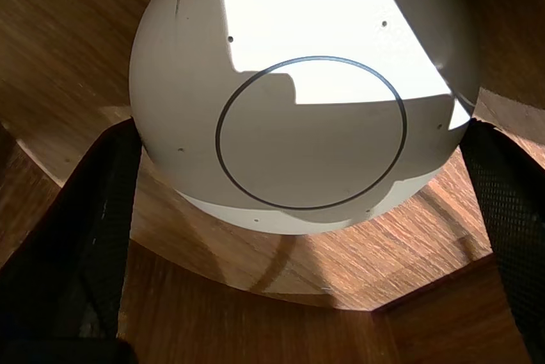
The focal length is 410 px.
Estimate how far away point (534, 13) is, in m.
0.133
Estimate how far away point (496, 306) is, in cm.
19.8
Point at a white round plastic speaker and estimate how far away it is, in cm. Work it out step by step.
Location: (303, 77)
Endpoints: (140, 132), (467, 11)
Size in pixels = √((467 - 140)² + (132 - 11)²) = 349 px
Real size ≈ 8.2 cm
Distance from the camera = focal length · real size / size in pixels = 410 · 8.2 / 349 = 9.6 cm
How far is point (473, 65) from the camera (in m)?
0.094
